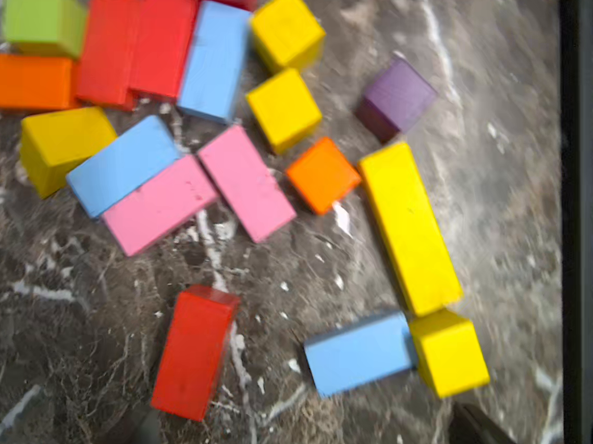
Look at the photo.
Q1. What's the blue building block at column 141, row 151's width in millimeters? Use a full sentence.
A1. The estimated width of the blue building block at column 141, row 151 is 28 mm.

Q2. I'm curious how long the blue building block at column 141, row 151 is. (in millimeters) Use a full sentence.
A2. The span of the blue building block at column 141, row 151 along its longest direction is 62 mm.

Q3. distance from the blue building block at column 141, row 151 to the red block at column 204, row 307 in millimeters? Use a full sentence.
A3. The vector from the blue building block at column 141, row 151 to the red block at column 204, row 307 has a length of 90 mm.

